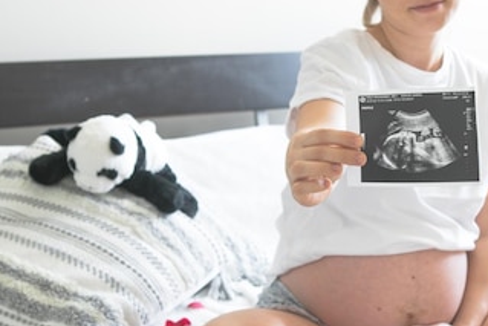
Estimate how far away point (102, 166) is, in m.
1.474
